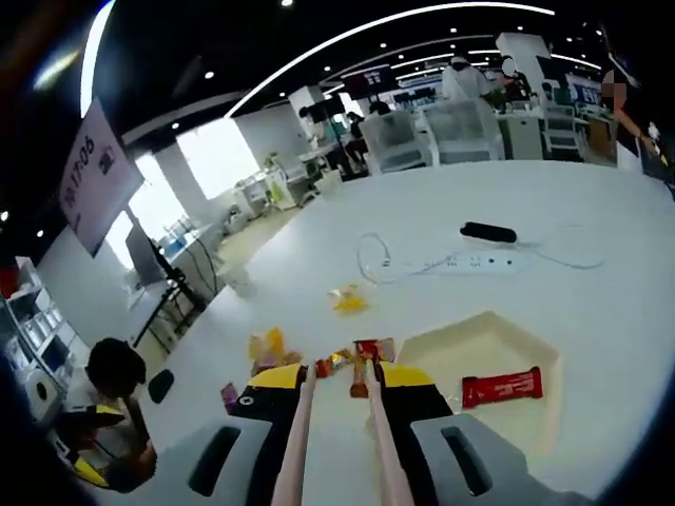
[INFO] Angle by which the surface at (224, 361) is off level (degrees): 0
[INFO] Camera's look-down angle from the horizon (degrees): 30
